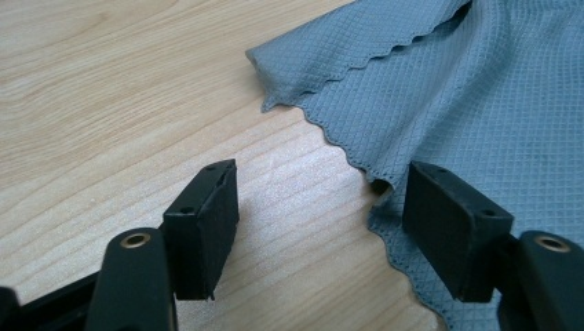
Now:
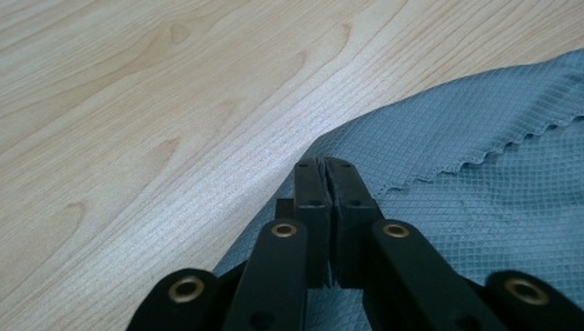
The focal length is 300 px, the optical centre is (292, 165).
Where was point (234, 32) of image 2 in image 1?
out of view
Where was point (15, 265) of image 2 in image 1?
[124, 18]
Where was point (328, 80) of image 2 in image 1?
out of view
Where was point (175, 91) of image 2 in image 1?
out of view
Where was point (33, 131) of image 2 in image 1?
out of view
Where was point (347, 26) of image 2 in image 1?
out of view
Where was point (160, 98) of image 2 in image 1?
out of view
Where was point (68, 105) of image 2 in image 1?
out of view
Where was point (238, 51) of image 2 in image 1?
out of view
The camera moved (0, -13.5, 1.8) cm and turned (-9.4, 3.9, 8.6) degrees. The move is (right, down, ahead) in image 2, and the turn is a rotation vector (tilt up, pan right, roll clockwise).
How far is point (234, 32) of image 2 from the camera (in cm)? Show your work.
In image 1: out of view, so can't triangulate
Estimated depth: about 17.3 cm
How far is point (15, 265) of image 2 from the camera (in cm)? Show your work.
In image 1: (124, 18)
Lens distortion: small
Without the rotation = (124, 18) rotated by (9.4, -3.9, -8.6) degrees = (50, -24)
Parallax in y = -24 - 265 = -289 px
Pixels from centre = -24 - 165 = -189 px
Depth = (focal length * move down - pixels from centre * move ahead) / parallax = (300 * (-13.5) - (-189) * 1.8) / (-289) = (-4050 - (-340.2)) / (-289) = -3709.8 / (-289) = 12.8 cm
